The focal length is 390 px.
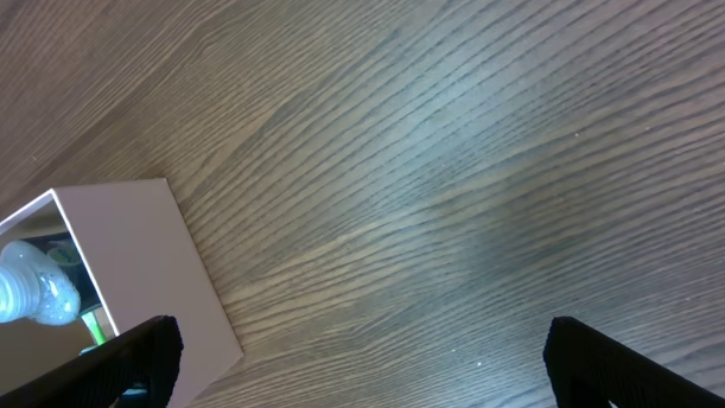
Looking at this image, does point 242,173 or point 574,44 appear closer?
point 574,44

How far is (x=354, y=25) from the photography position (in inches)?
11.46

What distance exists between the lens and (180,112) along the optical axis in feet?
1.14

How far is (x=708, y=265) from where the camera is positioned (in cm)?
24.5

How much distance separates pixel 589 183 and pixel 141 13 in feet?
1.32

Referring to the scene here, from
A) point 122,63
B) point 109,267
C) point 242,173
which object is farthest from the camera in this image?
point 122,63

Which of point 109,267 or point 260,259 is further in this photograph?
point 260,259

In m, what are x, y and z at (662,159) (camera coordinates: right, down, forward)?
(0.190, -0.028, 0.244)

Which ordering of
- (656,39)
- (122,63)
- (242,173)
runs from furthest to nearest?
(122,63) → (242,173) → (656,39)

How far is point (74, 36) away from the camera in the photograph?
376 mm

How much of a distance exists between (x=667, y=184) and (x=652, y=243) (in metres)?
0.04

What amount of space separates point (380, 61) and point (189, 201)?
216 mm

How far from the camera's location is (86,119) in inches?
15.13

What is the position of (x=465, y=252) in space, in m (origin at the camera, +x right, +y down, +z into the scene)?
(0.077, 0.036, 0.288)

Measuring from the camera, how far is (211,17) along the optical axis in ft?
1.07

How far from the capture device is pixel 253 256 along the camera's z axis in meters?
0.34

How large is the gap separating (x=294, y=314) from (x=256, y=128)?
165 mm

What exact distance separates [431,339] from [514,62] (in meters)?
0.21

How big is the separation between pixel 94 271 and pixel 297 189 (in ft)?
0.52

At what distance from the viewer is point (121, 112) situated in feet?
1.21

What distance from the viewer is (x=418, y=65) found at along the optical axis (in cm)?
28.1

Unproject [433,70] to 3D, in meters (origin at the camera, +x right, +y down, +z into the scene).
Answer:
(0.052, -0.097, 0.278)

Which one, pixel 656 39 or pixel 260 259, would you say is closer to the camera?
pixel 656 39
